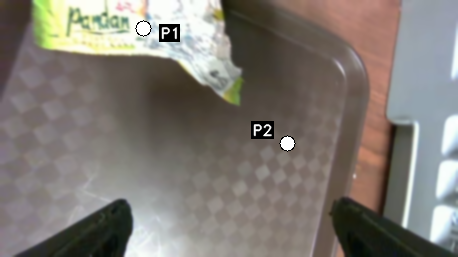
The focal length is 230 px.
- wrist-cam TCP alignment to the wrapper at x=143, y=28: Left: 0.065 meters; up: 0.063 meters
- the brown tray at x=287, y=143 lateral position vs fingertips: Right: 0.054 meters
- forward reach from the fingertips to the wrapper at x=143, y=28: 0.117 meters
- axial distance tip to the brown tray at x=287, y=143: 0.119 meters
